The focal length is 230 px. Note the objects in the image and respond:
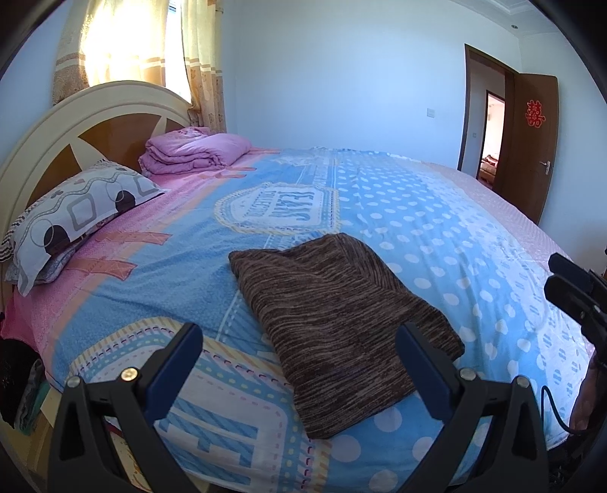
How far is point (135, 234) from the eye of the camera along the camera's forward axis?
43.8 cm

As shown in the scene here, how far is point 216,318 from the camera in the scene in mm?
266

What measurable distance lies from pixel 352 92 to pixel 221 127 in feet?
4.281

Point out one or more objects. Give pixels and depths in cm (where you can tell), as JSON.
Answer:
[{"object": "rounded headboard", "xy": [76, 129]}, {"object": "patterned pillow", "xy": [79, 212]}, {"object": "brown door", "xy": [532, 143]}, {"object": "folded pink quilt", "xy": [194, 151], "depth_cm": 90.0}, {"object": "brown knitted garment", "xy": [334, 314], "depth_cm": 24.7}, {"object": "blue dotted bedspread", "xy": [436, 234], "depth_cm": 46.5}]

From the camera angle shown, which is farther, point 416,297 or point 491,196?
point 491,196

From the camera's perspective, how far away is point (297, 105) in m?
1.963

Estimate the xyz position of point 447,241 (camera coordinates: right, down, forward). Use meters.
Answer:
(0.336, -0.039, 0.437)

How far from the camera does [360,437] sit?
0.541ft

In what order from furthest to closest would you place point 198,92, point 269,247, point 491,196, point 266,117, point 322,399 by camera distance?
1. point 266,117
2. point 198,92
3. point 491,196
4. point 269,247
5. point 322,399

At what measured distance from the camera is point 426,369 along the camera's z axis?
0.072 m

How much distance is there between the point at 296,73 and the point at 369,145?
106.9 centimetres

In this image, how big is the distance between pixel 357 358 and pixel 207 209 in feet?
1.632

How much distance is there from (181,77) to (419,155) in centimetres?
227.2

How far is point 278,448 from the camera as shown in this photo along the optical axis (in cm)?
15.7

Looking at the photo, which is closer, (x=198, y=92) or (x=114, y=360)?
(x=114, y=360)

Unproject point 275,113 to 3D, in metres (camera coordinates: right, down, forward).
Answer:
(-0.211, -1.487, 2.034)

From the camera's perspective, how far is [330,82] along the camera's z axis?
1.776 metres

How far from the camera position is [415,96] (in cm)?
168.8
